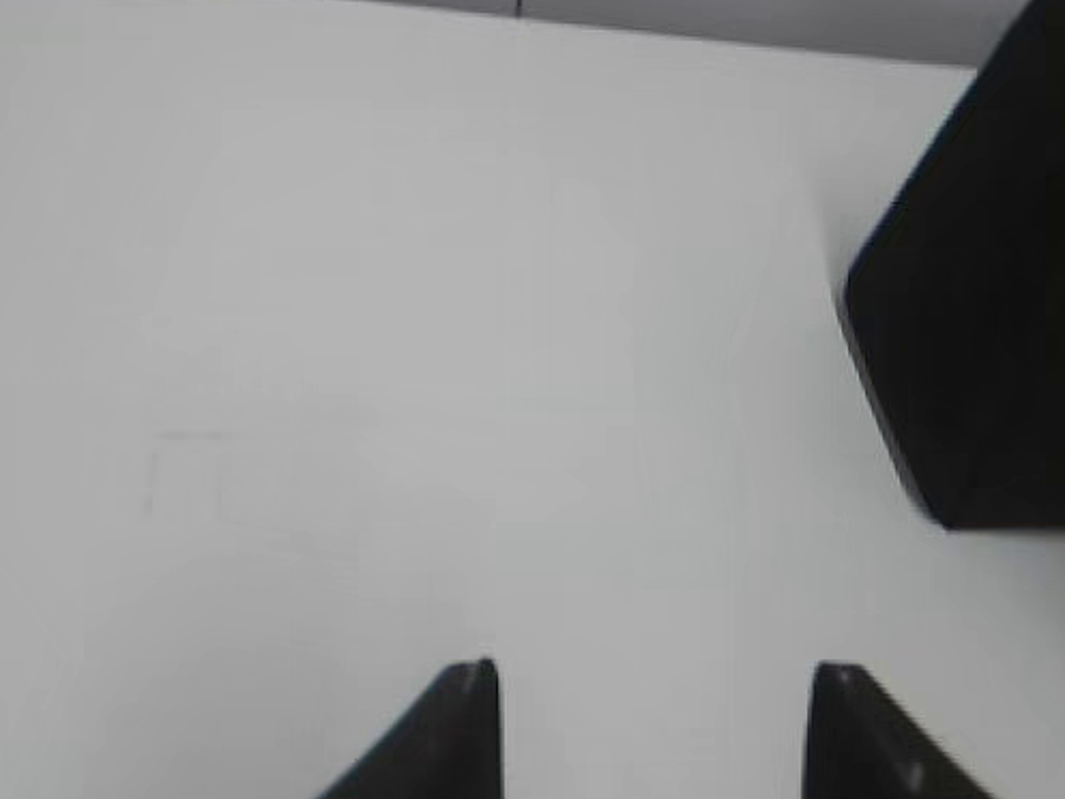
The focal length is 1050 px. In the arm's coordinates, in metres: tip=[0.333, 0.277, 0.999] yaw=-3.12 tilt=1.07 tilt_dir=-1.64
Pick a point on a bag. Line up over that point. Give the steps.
Bag: at (1063, 295)
Where the gripper would land: below the image
Error right in the image ≈ 0.151 m
Error up in the image ≈ 0.209 m
Image right, in the arm's axes = (cos(yaw), sin(yaw)) = (cos(-3.12), sin(-3.12)) = (-1.000, -0.022)
Image up, in the arm's axes = (-sin(yaw), cos(yaw)) = (0.022, -1.000)
Move = error right × image right + error up × image up = 0.151 × (-1.000, -0.022) + 0.209 × (0.022, -1.000) = (-0.146, -0.212) m
Goal = tip + move = (0.333, 0.277) + (-0.146, -0.212) = (0.187, 0.065) m
Length of the move = √((-0.146)² + (-0.212)²) = 0.257 m
Lined up before the move (within 0.02 m)? 0.257 ≥ 0.02, so no
